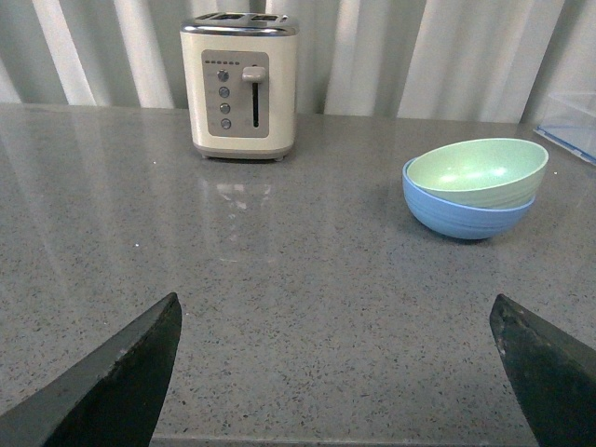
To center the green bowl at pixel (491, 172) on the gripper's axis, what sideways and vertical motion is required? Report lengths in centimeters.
right 21.8, down 9.0
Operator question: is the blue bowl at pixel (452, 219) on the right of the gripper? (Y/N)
Y
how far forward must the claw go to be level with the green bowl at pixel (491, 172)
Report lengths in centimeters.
32.9
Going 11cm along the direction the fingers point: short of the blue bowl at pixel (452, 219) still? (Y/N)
Y
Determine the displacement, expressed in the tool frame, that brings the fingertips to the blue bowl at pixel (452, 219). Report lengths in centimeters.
right 14.2, down 10.3, forward 24.0
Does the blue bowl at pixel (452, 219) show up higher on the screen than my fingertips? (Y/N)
Y
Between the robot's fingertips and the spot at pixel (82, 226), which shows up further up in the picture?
the spot at pixel (82, 226)
